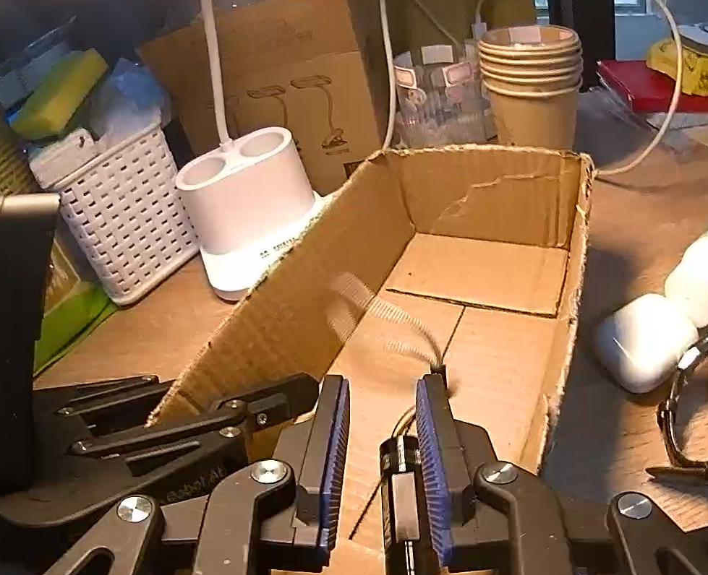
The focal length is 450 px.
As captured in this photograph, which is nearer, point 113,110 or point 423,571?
point 423,571

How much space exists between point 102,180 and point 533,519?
0.310 metres

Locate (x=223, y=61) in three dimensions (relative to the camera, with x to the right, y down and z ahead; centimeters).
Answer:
(-9.7, -16.2, 28.4)

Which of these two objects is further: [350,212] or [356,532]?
[350,212]

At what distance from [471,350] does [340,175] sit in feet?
0.639

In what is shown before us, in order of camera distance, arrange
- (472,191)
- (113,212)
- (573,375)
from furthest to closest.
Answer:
1. (113,212)
2. (472,191)
3. (573,375)

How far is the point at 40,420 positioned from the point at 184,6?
14.26 inches

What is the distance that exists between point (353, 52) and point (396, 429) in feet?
0.804

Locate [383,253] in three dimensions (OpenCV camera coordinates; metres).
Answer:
(0.018, -0.020, 0.265)

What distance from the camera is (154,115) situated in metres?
0.291

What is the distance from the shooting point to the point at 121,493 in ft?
0.323

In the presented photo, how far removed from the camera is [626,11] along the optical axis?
1543mm

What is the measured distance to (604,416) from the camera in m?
0.176

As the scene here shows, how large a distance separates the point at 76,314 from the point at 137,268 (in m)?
0.065

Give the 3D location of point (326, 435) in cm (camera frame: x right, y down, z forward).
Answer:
(-0.6, 3.2, 9.2)

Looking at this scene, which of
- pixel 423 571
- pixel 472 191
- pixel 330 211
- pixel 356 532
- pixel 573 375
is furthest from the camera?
pixel 472 191

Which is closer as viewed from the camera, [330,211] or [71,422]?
[71,422]

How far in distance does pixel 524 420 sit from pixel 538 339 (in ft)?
0.156

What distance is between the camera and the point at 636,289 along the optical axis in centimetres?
22.1

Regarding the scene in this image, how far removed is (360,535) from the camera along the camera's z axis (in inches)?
6.53

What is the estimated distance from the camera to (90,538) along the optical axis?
2.26 inches

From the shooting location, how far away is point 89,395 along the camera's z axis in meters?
0.167

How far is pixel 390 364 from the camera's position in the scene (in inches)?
8.96
